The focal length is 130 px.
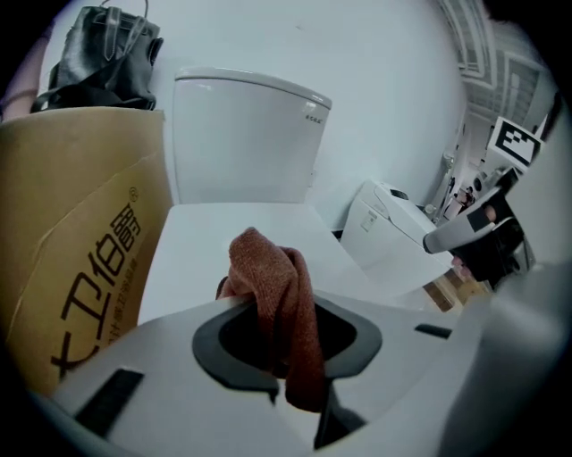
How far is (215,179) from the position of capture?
0.276 m

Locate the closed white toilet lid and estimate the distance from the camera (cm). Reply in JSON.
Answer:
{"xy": [223, 246], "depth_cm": 20.9}

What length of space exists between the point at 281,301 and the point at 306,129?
0.348 metres

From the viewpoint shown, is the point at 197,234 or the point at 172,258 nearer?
the point at 172,258

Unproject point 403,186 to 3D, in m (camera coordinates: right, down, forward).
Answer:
(1.120, -0.385, 1.022)

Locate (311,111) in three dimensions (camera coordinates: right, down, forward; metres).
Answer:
(0.058, -0.270, 0.253)

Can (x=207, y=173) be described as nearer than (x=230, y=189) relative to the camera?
Yes

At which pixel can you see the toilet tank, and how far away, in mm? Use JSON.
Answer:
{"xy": [240, 144], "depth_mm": 251}

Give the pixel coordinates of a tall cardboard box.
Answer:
[71,250]

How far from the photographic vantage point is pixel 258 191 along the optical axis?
0.332m

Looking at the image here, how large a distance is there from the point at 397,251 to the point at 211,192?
76.6 centimetres

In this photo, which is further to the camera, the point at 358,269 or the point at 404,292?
the point at 404,292

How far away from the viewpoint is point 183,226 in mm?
211

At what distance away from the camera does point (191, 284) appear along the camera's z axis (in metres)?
0.152

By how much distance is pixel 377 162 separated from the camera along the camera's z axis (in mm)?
710

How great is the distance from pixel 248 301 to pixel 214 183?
11.33 inches

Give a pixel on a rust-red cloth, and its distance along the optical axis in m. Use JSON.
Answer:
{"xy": [277, 294], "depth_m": 0.072}

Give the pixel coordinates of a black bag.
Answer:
(104, 54)

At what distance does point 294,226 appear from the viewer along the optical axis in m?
0.293

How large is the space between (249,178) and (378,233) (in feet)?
2.109

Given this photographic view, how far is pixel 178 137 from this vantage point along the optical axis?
0.646ft

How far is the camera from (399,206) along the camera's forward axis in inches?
19.98
